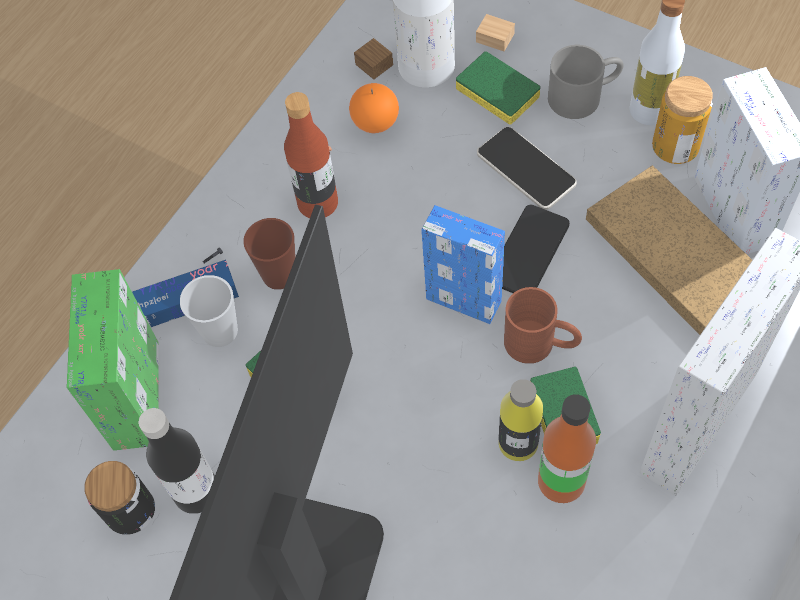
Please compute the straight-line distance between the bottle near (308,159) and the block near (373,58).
1.0 feet

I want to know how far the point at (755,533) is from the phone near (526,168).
2.0 feet

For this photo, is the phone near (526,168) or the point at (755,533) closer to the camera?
the point at (755,533)

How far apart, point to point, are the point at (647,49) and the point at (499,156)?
0.8 feet

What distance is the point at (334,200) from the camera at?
5.4 feet

